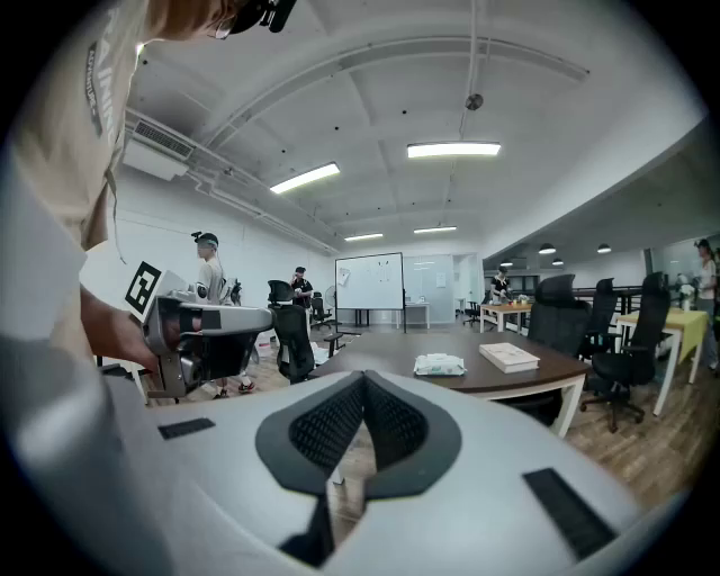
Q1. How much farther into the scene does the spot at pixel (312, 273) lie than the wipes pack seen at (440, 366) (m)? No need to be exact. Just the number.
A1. 4.8

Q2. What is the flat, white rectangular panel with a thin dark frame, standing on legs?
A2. A whiteboard

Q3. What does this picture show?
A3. A fisheye view from a gripper shows a bright office-like room with tables, black chairs and several people, one of them close by on the left holding another gripper-like device.

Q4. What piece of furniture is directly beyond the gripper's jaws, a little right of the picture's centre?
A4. It is a table with a dark brown top and pale legs.

